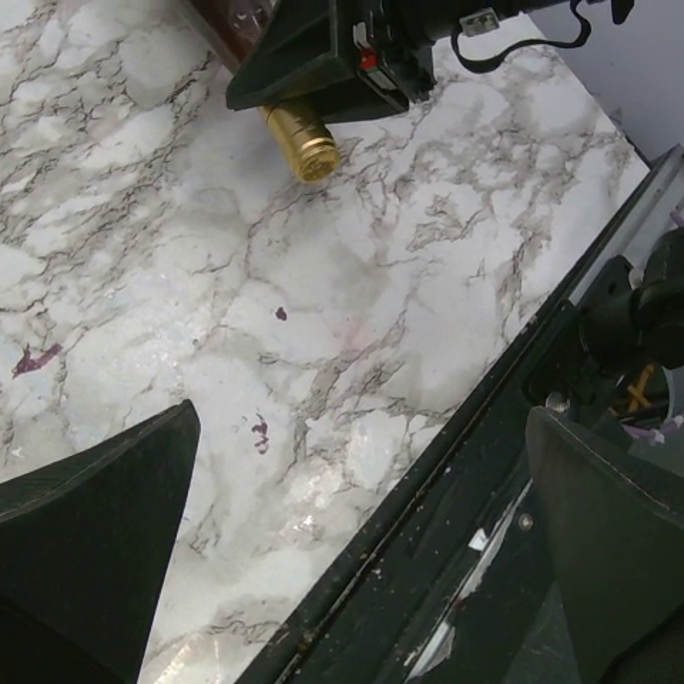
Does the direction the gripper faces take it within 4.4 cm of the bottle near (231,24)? No
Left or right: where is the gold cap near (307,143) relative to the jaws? Left
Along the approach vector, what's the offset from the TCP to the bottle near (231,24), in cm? About 26.3 cm
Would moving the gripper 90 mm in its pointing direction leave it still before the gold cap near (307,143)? Yes
